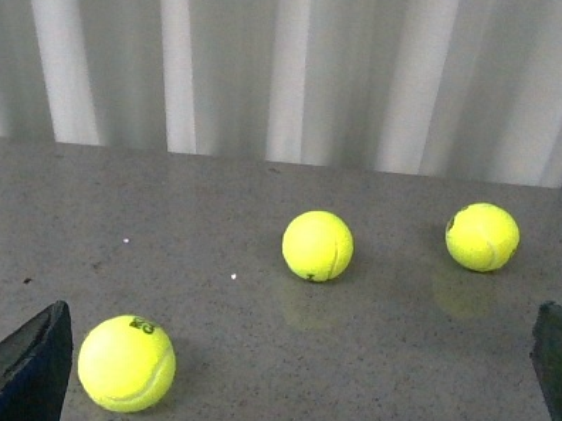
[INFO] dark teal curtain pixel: no dark teal curtain visible
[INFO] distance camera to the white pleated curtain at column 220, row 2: 26.0 inches
